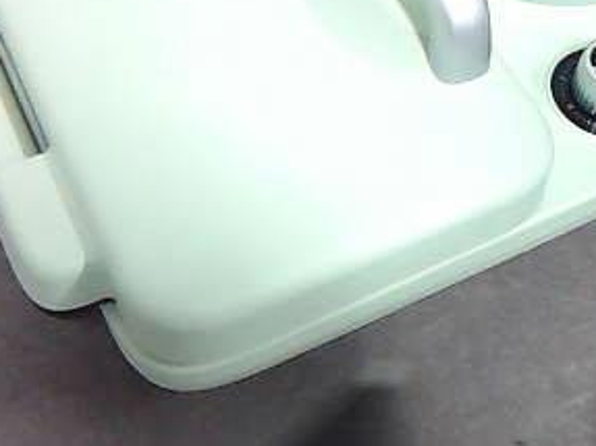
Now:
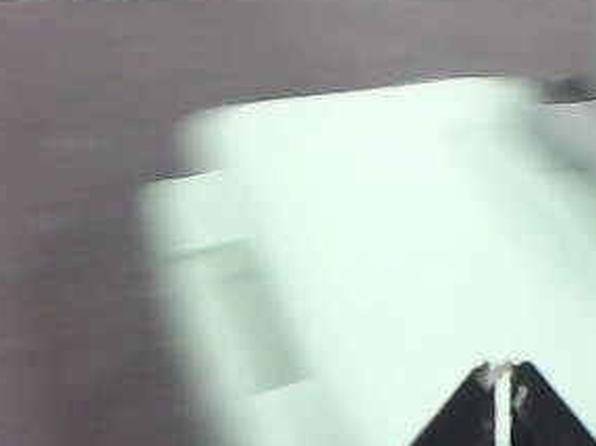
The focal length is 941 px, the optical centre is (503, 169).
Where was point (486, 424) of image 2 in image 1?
on the gripper
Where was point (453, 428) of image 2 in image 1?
on the gripper
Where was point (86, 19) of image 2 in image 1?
out of view
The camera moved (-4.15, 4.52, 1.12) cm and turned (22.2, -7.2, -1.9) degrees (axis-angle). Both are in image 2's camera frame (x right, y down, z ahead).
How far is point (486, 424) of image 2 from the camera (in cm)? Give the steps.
Match in image 1: it moves with the camera, so can't triangulate
Depth ≈ 10.4 cm
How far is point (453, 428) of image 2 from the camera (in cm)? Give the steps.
Match in image 1: it moves with the camera, so can't triangulate
Depth ≈ 10.2 cm
